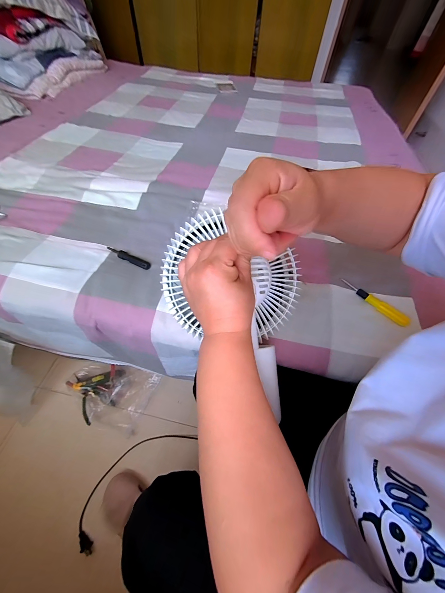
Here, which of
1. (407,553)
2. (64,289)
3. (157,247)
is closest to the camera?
(407,553)

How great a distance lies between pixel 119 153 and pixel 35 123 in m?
0.421

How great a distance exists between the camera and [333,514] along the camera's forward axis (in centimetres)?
25.3

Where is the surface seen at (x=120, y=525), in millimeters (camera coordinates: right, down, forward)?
(-246, 553, 555)

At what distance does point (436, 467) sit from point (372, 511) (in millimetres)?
52

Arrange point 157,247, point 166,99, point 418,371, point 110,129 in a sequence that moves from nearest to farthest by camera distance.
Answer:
point 418,371
point 157,247
point 110,129
point 166,99

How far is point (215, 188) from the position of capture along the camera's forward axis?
2.234 ft

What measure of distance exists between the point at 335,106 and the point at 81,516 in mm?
1872

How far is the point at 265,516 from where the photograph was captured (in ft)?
0.493

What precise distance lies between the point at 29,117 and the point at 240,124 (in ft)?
2.757

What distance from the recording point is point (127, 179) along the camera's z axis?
0.696 m

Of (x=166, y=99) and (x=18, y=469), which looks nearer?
(x=18, y=469)

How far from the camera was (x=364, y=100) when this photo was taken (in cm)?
121.5

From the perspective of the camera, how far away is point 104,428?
0.669m

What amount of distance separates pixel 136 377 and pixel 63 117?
1086mm

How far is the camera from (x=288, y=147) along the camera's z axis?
0.859 meters

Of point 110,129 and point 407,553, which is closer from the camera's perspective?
point 407,553

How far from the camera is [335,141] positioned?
3.031 ft

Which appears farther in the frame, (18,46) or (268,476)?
(18,46)

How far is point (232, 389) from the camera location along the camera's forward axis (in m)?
0.198

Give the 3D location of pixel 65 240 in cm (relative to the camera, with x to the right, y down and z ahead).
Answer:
(-37.8, -13.4, 55.2)

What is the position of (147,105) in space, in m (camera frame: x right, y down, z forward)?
(-0.349, -0.887, 1.068)

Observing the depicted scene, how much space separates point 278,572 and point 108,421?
26.90 inches
